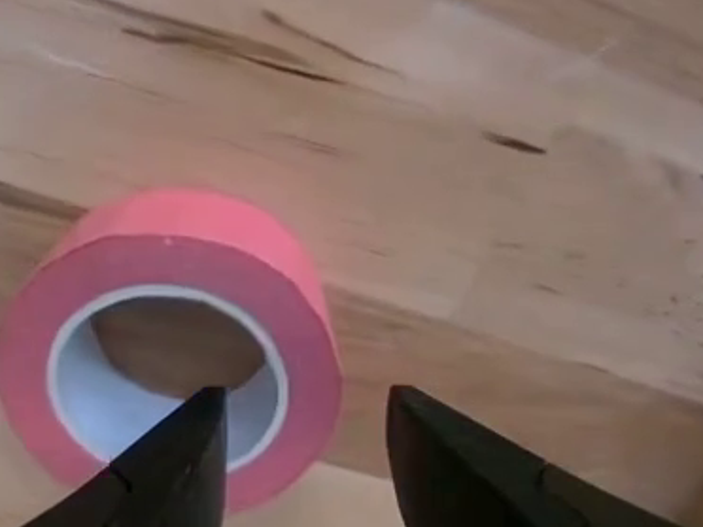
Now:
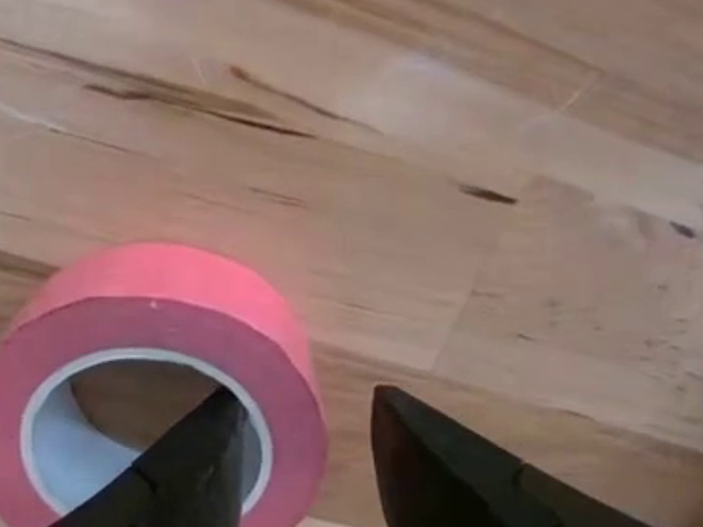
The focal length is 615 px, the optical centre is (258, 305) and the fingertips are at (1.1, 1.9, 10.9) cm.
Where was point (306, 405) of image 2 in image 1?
[322, 349]
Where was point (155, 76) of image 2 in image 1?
[191, 20]
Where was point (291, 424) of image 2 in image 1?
[307, 366]
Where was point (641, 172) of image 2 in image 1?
[674, 124]
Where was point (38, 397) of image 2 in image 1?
[64, 333]
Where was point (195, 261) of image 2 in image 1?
[223, 204]
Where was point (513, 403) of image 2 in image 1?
[529, 354]
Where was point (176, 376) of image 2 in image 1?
[197, 316]
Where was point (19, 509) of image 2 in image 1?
[49, 447]
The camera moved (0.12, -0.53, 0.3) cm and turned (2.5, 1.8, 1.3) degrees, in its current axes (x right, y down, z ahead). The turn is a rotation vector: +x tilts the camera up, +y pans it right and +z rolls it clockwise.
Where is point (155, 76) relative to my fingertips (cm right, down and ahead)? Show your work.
Same point in image 1: (191, 20)
Lens distortion: small
Without the rotation = (191, 20) rotated by (-2.5, -1.8, -1.3) degrees = (167, 53)
Shift in y = 53 − 76 = -23 px
Pixels from centre = 53 − 305 = -252 px
Depth = (focal length × move down − pixels from centre × move ahead) ÷ shift = (615 × (-0.53) − (-252) × 0.3) ÷ (-23) = (-325.95 − (-75.6)) ÷ (-23) = -250.35 ÷ (-23) = 10.9 cm
Right of the camera = (x − centre x) × depth ÷ focal length = (155 − 258) × 10.9 ÷ 615 = -1.8 cm
Down from the camera = (y − centre y) × depth ÷ focal length = (76 − 305) × 10.9 ÷ 615 = -4.1 cm
From the fingertips = (right, down, depth) − fingertips = (-1.8, -4.1, 10.9) − (1.1, 1.9, 10.9) = (-2.9, -6.0, 0.0) cm
Would the fingertips close on that exact spot? no
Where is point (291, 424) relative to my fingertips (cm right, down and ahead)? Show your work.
Same point in image 1: (307, 366)
Lens distortion: small
Without the rotation = (307, 366) rotated by (-2.5, -1.8, -1.3) degrees = (289, 392)
Shift in y = 392 − 424 = -32 px
Pixels from centre = 392 − 305 = 87 px
Depth = (focal length × move down − pixels from centre × move ahead) ÷ shift = (615 × (-0.53) − 87 × 0.3) ÷ (-32) = (-325.95 − 26.1) ÷ (-32) = -352.05 ÷ (-32) = 11.0 cm
Right of the camera = (x − centre x) × depth ÷ focal length = (291 − 258) × 11.0 ÷ 615 = 0.6 cm
Down from the camera = (y − centre y) × depth ÷ focal length = (424 − 305) × 11.0 ÷ 615 = 2.1 cm
From the fingertips = (right, down, depth) − fingertips = (0.6, 2.1, 11.0) − (1.1, 1.9, 10.9) = (-0.5, 0.2, 0.1) cm
Would the fingertips close on that exact spot? yes
